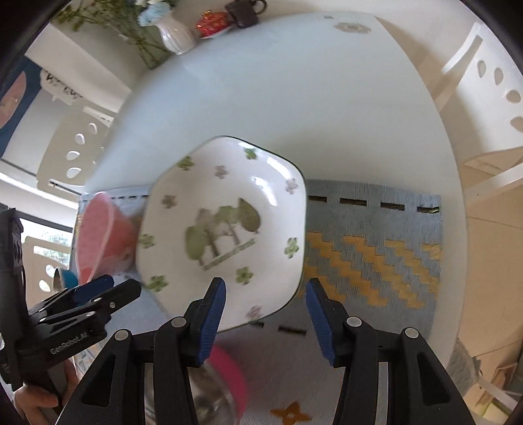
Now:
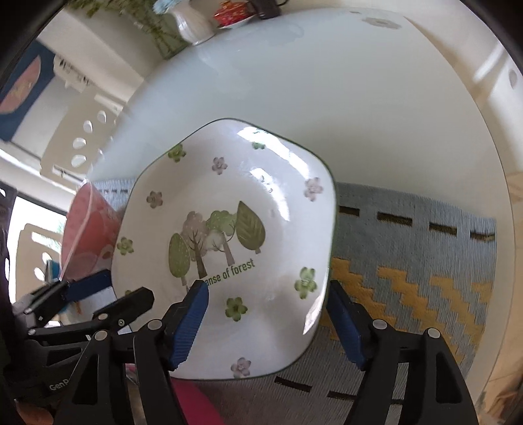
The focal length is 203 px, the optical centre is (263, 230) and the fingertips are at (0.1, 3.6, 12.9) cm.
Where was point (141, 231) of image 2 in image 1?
[160, 227]
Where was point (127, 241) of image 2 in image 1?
[148, 237]
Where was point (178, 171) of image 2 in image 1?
[188, 177]
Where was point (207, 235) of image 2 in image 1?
[217, 224]
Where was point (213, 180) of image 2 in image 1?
[217, 183]
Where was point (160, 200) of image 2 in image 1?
[173, 202]
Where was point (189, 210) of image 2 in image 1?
[199, 208]
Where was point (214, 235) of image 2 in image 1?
[222, 224]
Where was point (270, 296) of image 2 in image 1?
[268, 261]
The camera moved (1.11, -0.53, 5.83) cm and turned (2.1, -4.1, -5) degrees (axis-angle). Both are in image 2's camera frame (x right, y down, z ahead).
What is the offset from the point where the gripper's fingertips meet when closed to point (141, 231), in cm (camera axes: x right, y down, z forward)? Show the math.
Match in image 1: (160, 227)
Lens distortion: too large to triangulate
Depth by eye ≈ 16.0 cm
Right of the camera ≈ -11.1 cm
Down from the camera ≈ 0.0 cm
Offset = (right, down, depth) - fingertips = (-11.1, 0.0, 16.0) - (0.1, 3.6, 12.9) = (-11.2, -3.6, 3.1) cm
Between the fingers? no
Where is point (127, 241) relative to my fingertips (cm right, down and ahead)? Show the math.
Match in image 1: (148, 237)
Lens distortion: too large to triangulate
Depth by eye ≈ 15.5 cm
Right of the camera ≈ -12.4 cm
Down from the camera ≈ 1.0 cm
Offset = (right, down, depth) - fingertips = (-12.4, 1.0, 15.5) - (0.1, 3.6, 12.9) = (-12.5, -2.6, 2.6) cm
Between the fingers? no
